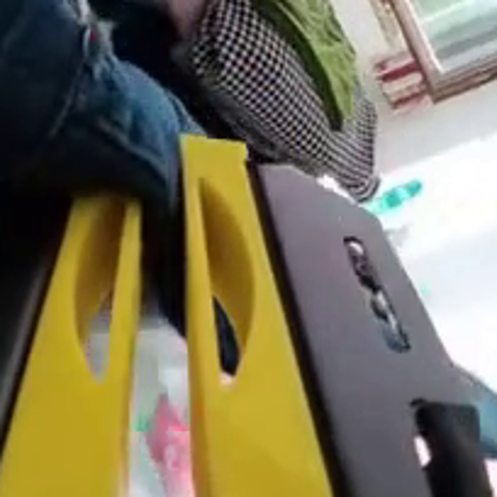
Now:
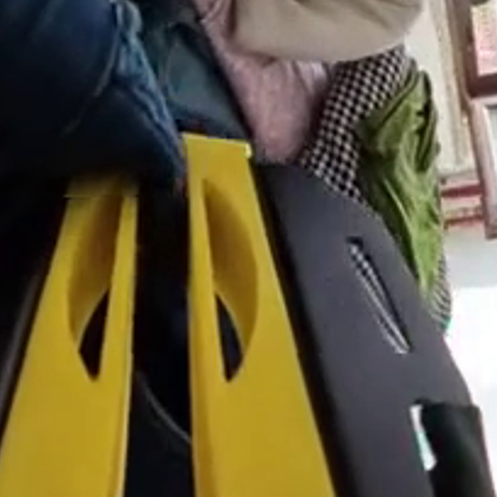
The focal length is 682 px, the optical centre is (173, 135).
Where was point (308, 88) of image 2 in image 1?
out of view
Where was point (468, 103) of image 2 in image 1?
out of view
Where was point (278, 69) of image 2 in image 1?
out of view
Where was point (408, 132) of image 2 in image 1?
out of view
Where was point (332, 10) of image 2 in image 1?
out of view
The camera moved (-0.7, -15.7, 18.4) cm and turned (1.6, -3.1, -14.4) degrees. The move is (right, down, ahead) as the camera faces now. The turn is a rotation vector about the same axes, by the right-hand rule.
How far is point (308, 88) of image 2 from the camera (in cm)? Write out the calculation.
In image 1: out of view, so can't triangulate
Estimated depth ≈ 76.5 cm
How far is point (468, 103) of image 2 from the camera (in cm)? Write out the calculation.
In image 1: out of view, so can't triangulate
Estimated depth ≈ 272.4 cm
